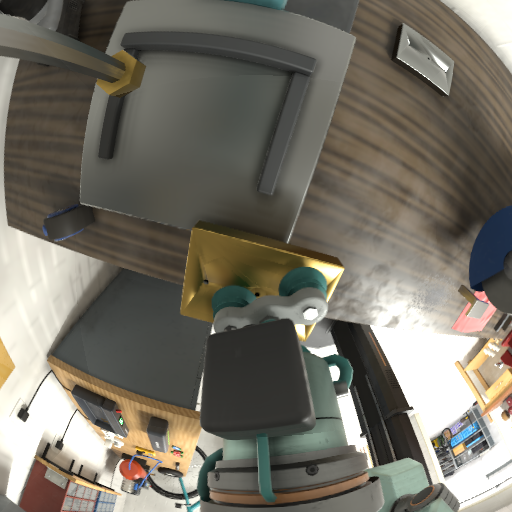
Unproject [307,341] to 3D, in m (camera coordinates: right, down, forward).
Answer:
(0.307, 0.509, 1.284)

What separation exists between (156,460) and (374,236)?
1642 mm

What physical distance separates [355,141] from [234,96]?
18.5cm

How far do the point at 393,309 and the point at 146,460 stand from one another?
176.3cm

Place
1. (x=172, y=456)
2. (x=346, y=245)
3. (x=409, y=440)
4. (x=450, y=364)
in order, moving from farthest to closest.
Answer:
(x=450, y=364) > (x=172, y=456) > (x=409, y=440) > (x=346, y=245)

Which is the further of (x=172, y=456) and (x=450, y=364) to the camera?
(x=450, y=364)

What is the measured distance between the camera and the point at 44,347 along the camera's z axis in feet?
1.638

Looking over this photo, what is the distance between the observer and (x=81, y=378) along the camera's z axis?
20.25 inches

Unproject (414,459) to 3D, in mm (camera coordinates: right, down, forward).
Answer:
(500, 642, 393)

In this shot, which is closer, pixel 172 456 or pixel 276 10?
pixel 276 10

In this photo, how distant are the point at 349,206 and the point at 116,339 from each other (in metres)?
0.870

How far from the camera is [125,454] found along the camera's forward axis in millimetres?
977

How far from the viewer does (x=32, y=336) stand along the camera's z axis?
44.0cm

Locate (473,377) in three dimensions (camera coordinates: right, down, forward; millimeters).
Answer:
(3111, 1738, 1894)

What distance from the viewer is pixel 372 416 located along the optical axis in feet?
2.139

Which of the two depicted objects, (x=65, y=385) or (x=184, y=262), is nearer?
(x=184, y=262)

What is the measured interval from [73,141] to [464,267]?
2.356ft

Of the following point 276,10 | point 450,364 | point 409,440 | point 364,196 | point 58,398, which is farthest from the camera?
point 450,364

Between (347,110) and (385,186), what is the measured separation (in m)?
0.113

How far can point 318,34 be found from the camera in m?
0.105

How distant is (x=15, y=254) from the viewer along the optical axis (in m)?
0.358

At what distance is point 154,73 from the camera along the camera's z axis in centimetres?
11.8

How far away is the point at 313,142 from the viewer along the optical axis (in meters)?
0.144
